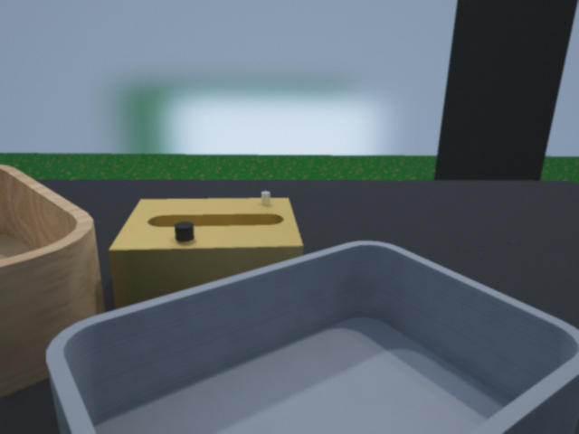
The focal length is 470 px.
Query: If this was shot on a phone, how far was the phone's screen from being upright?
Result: about 20 degrees
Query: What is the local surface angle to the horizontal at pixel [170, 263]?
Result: about 90 degrees
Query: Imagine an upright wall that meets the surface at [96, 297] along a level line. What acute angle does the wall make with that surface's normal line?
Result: about 89 degrees
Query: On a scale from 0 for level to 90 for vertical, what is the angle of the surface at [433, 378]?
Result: about 0 degrees
